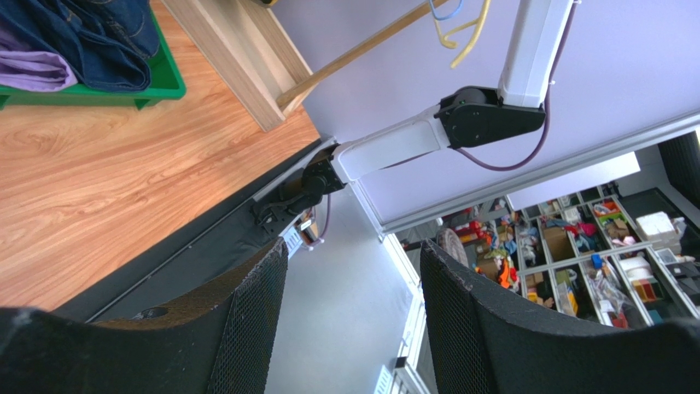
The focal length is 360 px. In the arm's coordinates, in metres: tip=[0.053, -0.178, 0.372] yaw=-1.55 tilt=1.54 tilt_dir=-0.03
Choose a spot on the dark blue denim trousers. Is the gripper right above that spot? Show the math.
Dark blue denim trousers: pixel (98, 32)
Going straight down, the gripper lands at: (28, 359)
Offset right in the picture ≈ -0.111 m, ignoring height (the point only appears right of the landing spot because of the viewpoint)
Offset up in the picture ≈ 0.309 m
Picture right, in the arm's axes = (cos(yaw), sin(yaw)) = (cos(-1.55), sin(-1.55)) = (0.021, -1.000)
Picture up, in the arm's axes = (-sin(yaw), cos(yaw)) = (1.000, 0.021)
Move = offset right × picture right + offset up × picture up = -0.111 × (0.021, -1.000) + 0.309 × (1.000, 0.021) = (0.307, 0.117) m
New position = tip + move = (0.053, -0.178) + (0.307, 0.117) = (0.360, -0.061) m
Distance to move = √(0.307² + 0.117²) = 0.329 m
Lined up (within 0.02 m)? 0.329 ≥ 0.02, so no
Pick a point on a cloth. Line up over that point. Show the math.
Cloth: pixel (35, 70)
Going straight down, the gripper lands at: (28, 359)
Offset right in the picture ≈ -0.128 m
Offset up in the picture ≈ 0.230 m
Picture right, in the arm's axes = (cos(yaw), sin(yaw)) = (cos(-1.55), sin(-1.55)) = (0.021, -1.000)
Picture up, in the arm's axes = (-sin(yaw), cos(yaw)) = (1.000, 0.021)
Move = offset right × picture right + offset up × picture up = -0.128 × (0.021, -1.000) + 0.230 × (1.000, 0.021) = (0.227, 0.133) m
New position = tip + move = (0.053, -0.178) + (0.227, 0.133) = (0.280, -0.045) m
Distance to move = √(0.227² + 0.133²) = 0.263 m
Already lined up (within 0.02 m)? 0.263 ≥ 0.02, so no
